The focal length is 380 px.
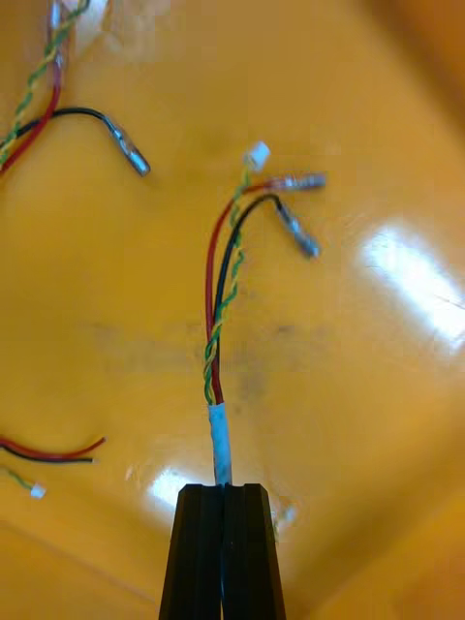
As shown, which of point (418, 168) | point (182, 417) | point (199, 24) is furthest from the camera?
point (182, 417)

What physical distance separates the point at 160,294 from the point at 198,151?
55 millimetres

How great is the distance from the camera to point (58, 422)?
163 millimetres

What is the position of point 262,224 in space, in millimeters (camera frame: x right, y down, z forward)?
(14, -33, 146)

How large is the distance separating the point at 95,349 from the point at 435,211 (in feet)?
0.484

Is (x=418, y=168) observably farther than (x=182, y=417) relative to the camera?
No

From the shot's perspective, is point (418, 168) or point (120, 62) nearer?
point (120, 62)

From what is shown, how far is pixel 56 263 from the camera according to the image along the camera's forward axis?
0.142m

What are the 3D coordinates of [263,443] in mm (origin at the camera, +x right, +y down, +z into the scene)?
(18, 62, 178)

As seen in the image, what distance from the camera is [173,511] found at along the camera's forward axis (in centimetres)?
18.4

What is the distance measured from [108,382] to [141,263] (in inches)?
2.08

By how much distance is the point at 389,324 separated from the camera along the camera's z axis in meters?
0.166

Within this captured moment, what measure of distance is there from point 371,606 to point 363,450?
0.088 meters

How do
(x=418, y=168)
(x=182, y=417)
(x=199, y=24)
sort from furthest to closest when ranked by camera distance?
(x=182, y=417)
(x=418, y=168)
(x=199, y=24)

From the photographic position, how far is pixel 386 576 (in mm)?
201

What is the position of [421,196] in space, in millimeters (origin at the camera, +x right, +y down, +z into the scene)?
(78, -45, 150)

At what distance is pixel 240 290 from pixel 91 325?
0.061 metres

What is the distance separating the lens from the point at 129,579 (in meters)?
0.196

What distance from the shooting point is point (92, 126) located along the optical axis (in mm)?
129

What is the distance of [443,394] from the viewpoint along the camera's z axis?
18.1 cm

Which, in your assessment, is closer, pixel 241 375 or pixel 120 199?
pixel 120 199

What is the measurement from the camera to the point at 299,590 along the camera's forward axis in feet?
0.694

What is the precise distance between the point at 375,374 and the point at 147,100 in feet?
0.475
